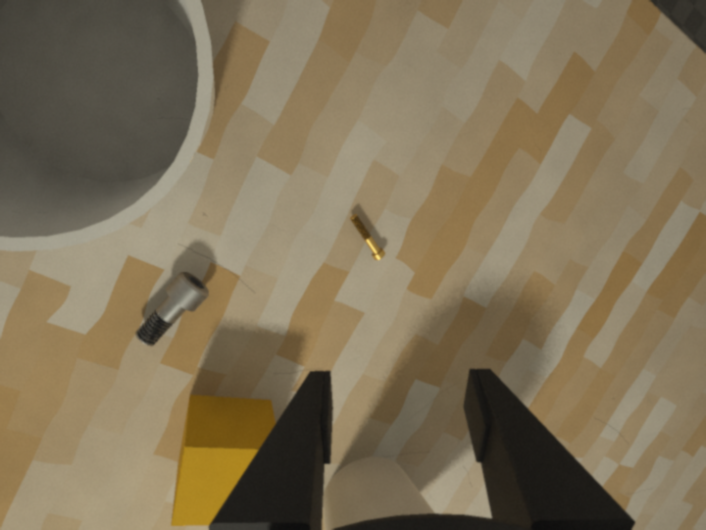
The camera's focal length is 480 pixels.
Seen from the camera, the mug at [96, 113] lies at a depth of 182 mm.
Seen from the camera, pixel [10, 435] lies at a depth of 212 mm.
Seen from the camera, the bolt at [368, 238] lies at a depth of 224 mm.
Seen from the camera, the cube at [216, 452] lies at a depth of 197 mm.
